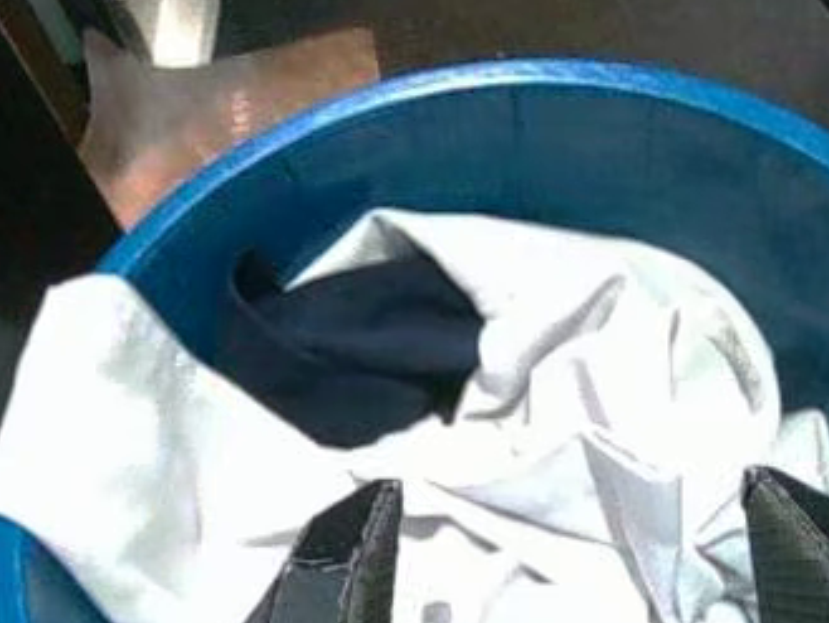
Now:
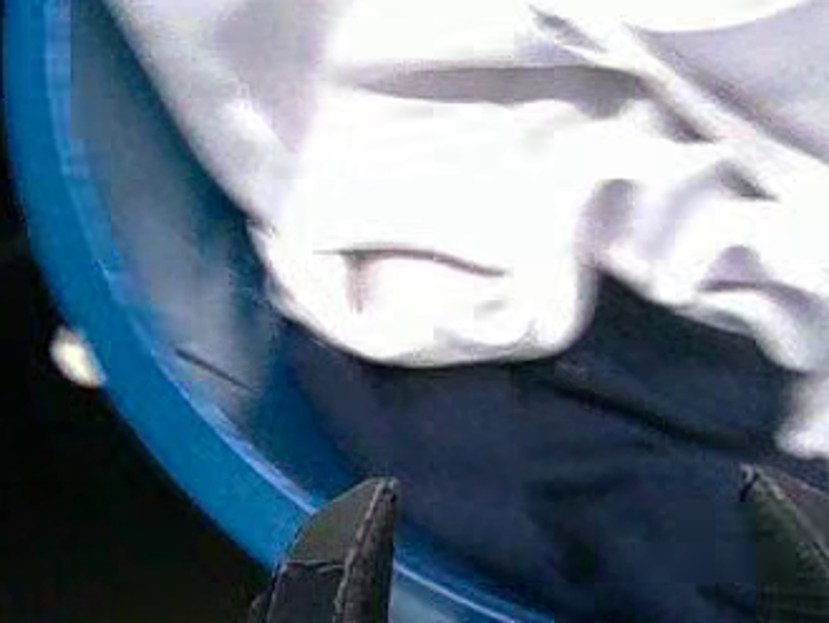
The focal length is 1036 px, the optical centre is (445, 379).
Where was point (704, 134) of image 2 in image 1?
[498, 546]
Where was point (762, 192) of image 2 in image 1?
[548, 579]
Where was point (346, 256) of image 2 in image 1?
out of view
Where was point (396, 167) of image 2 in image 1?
hidden
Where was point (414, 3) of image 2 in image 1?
[267, 489]
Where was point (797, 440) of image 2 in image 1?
out of view
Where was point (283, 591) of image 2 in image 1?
on the gripper
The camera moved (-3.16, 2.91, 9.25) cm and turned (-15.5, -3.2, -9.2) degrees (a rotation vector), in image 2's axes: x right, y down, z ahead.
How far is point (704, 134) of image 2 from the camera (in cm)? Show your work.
Same point in image 1: (498, 546)
Lens distortion: small
With the camera's turn undone = (498, 546) rotated by (15.5, 3.2, 9.2) degrees = (551, 276)
Parallax in x = 551 - 704 = -153 px
Pixels from centre = 551 - 445 = 106 px
Depth = (focal length * move right - pixels from centre * move ahead) / parallax = (1036 * (-3.16) - 106 * 9.25) / (-153) = (-3273.76 - 980.5) / (-153) = -4254.26 / (-153) = 27.8 cm
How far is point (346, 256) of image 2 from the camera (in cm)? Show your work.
Same point in image 1: out of view, so can't triangulate
Depth ≈ 26.6 cm
